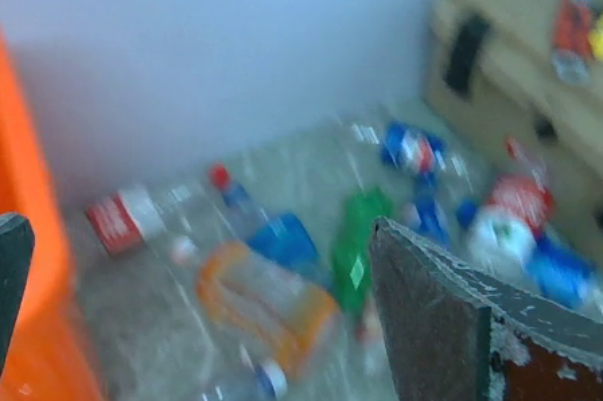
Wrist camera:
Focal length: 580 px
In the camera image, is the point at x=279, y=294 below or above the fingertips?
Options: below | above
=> below
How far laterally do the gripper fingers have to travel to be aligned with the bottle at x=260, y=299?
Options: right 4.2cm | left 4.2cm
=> right 4.2cm
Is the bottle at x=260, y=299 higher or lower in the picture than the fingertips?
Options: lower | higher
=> lower
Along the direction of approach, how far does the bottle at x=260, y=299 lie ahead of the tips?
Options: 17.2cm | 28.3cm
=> 17.2cm
